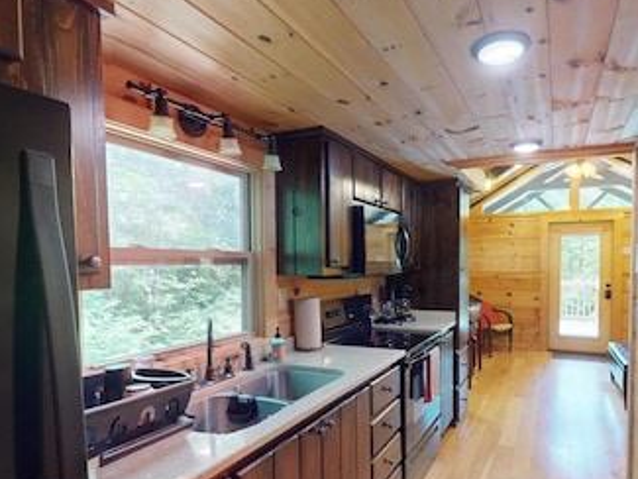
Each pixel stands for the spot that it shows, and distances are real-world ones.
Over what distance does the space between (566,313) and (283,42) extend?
6177 mm

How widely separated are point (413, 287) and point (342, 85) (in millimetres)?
2650

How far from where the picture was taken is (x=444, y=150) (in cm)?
290

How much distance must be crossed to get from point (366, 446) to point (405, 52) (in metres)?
1.75

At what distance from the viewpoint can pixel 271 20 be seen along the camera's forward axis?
1435 millimetres

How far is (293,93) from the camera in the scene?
2017mm

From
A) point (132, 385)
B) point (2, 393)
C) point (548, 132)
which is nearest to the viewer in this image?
point (2, 393)

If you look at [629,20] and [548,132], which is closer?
[629,20]

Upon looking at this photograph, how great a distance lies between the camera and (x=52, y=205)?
0.73m

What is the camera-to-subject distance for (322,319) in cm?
294

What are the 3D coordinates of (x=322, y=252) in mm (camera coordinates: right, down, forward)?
(64, 89, 2466)

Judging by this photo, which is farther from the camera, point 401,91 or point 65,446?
point 401,91

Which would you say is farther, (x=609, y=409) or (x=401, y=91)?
(x=609, y=409)

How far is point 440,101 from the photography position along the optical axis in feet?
6.52

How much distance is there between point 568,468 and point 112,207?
323 centimetres

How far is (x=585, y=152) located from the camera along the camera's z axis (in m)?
2.61

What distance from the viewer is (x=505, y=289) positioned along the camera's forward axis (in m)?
6.27

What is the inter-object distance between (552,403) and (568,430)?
68cm

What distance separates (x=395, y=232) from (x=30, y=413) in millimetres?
2858

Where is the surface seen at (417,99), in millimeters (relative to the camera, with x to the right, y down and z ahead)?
(498, -656, 1984)

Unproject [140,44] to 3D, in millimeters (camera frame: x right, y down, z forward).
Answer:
(-585, -667, 1657)

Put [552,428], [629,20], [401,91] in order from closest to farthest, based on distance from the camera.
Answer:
1. [629,20]
2. [401,91]
3. [552,428]

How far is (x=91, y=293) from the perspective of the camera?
1.73 m
